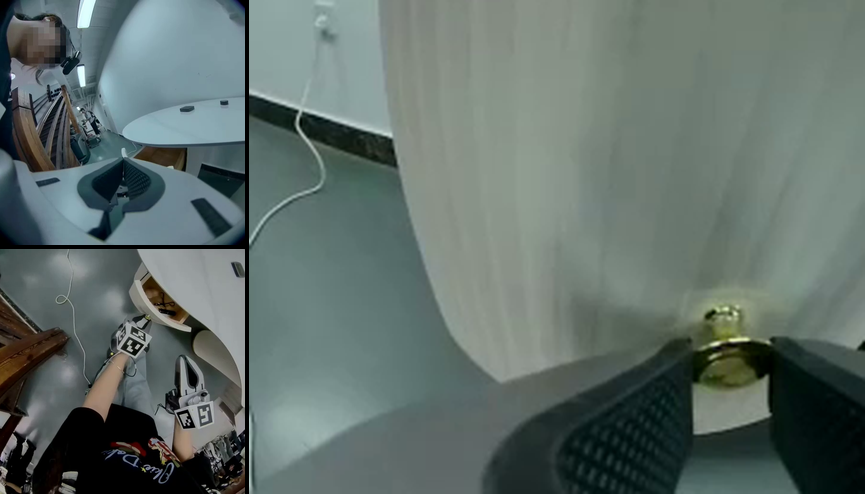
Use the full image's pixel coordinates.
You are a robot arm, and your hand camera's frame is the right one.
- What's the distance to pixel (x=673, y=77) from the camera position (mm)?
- approximately 77 millimetres
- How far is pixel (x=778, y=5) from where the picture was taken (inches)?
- approximately 2.2 inches
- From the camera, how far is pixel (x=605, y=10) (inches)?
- approximately 2.9 inches
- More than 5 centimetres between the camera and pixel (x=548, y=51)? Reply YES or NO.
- YES
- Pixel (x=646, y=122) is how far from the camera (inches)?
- approximately 3.4 inches
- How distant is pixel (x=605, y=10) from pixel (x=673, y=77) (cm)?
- approximately 2.3 centimetres
